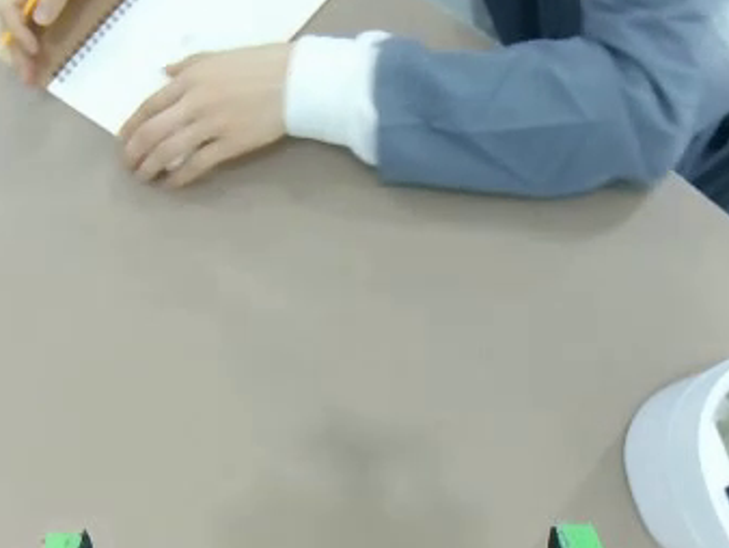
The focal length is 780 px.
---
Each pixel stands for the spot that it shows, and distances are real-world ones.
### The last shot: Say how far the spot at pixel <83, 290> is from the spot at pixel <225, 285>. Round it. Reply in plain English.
Straight line: 11 centimeters.

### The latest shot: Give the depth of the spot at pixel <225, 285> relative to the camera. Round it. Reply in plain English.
About 55 centimeters from the camera.

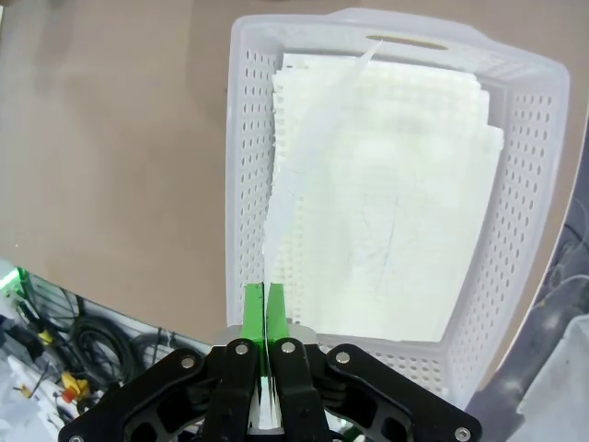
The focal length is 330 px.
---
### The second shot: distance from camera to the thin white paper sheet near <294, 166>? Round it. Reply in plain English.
Roughly 26 centimeters.

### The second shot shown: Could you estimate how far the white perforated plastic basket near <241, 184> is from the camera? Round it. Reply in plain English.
I'd say 22 centimeters.

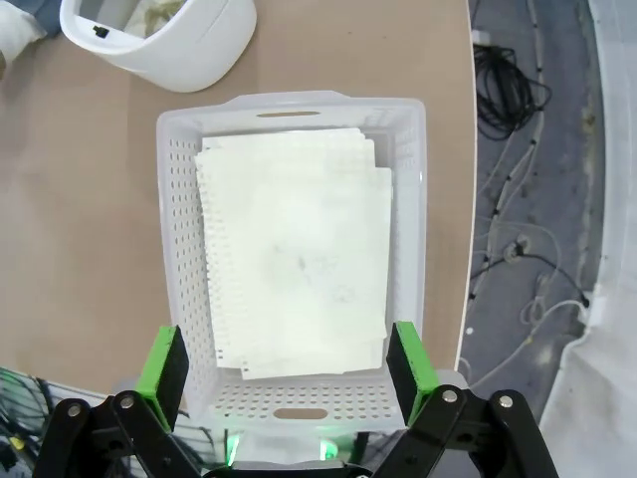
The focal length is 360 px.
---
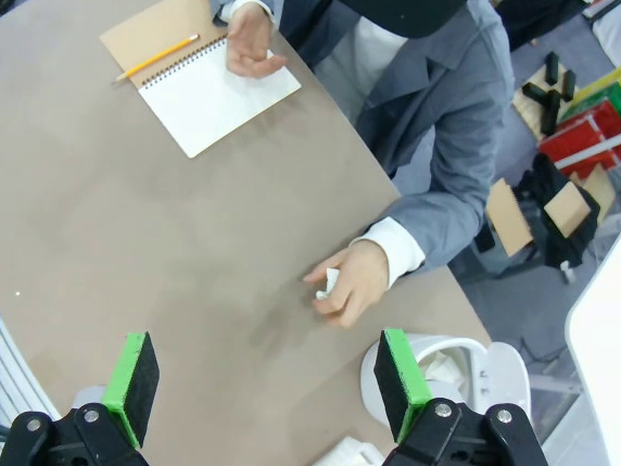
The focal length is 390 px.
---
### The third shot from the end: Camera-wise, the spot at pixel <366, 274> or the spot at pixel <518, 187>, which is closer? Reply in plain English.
The spot at pixel <518, 187> is the nearer one.

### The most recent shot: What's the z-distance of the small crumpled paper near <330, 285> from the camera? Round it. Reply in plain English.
It's roughly 47 centimeters from the lens.

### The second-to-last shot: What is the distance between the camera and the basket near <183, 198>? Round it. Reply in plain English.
The camera is 31 centimeters from the basket near <183, 198>.

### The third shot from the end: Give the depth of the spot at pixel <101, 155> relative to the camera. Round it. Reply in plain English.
Estimated at 31 centimeters.

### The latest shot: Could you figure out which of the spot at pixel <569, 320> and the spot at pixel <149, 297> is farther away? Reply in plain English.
The more distant is the spot at pixel <569, 320>.

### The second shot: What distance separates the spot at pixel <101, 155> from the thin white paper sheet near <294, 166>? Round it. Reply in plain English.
Close to 22 centimeters.

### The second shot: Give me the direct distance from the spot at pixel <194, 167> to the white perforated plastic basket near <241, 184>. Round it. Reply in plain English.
The distance is about 10 centimeters.

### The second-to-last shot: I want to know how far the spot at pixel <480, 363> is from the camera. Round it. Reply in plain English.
It's 135 centimeters away.

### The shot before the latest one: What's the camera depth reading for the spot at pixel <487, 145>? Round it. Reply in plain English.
Approximately 119 centimeters.

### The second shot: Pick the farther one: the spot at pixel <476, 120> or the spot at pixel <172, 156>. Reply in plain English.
The spot at pixel <172, 156> is further.

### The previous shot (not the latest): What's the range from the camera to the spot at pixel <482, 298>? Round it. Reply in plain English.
Estimated at 130 centimeters.

